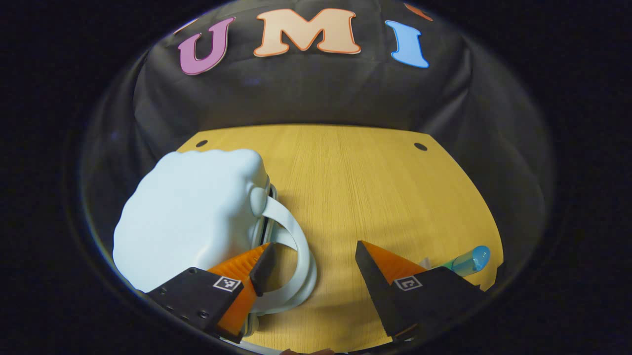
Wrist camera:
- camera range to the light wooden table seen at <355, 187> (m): 0.336
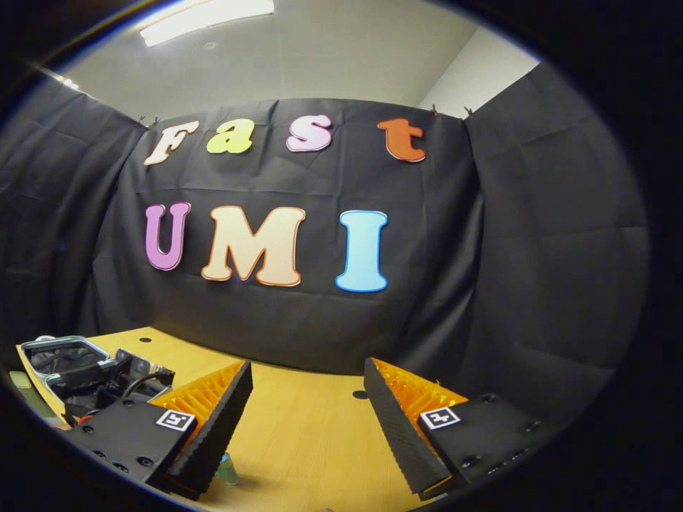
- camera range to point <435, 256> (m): 0.815
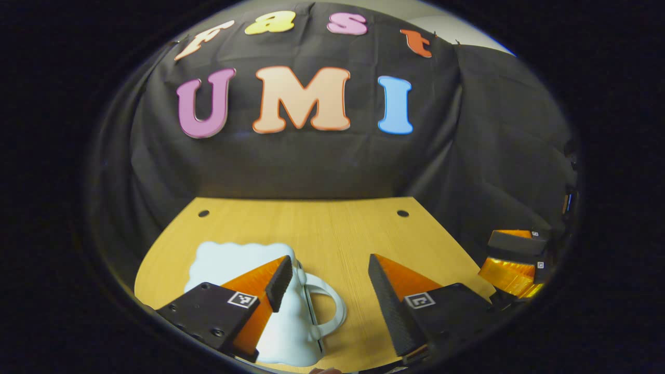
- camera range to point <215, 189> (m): 0.609
